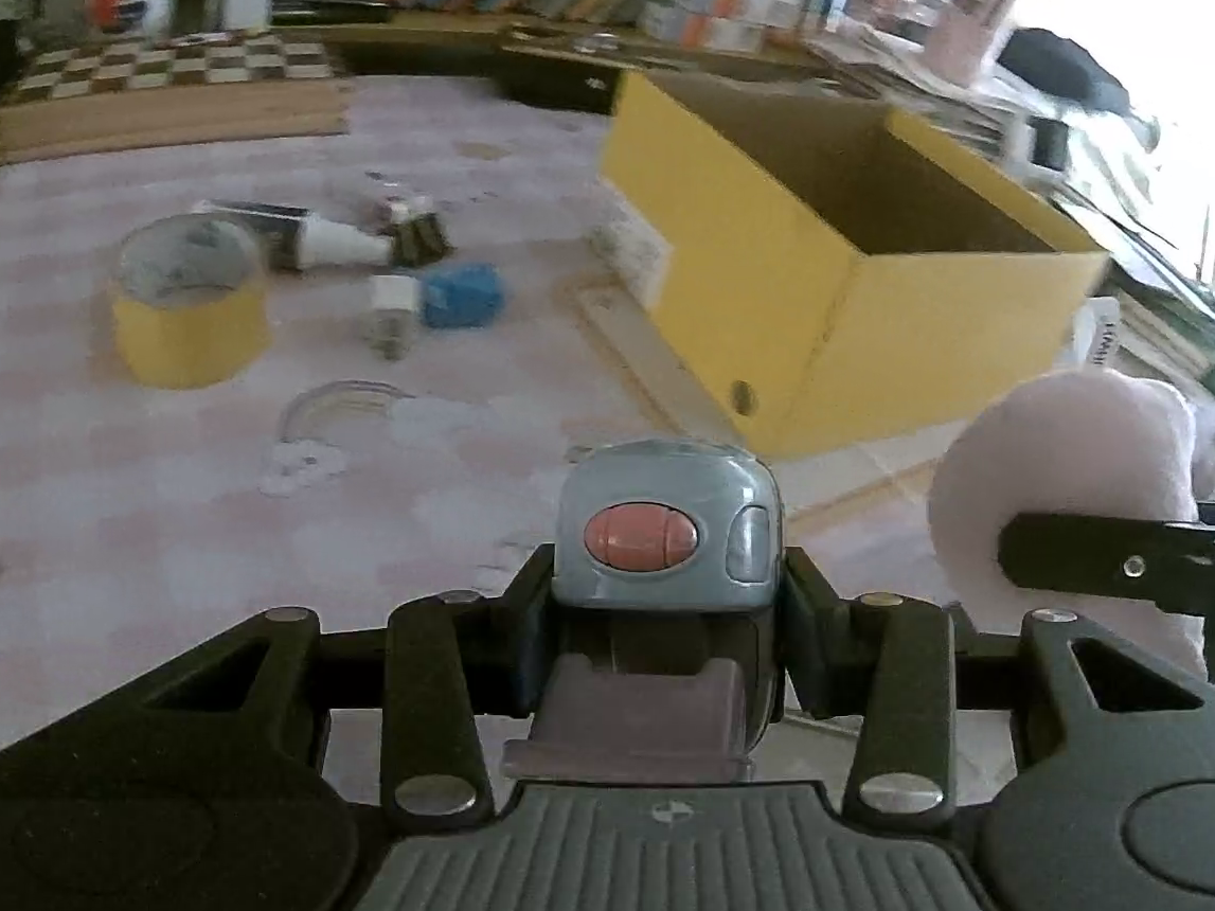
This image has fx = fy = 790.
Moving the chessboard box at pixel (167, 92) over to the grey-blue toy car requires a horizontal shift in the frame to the right.
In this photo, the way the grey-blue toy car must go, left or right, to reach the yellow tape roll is left.
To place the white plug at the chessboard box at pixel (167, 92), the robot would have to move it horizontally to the left in the image.
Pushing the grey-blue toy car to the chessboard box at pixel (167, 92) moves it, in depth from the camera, farther
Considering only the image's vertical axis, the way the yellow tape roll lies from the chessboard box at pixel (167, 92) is down.
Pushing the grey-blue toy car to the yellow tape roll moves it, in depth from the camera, farther
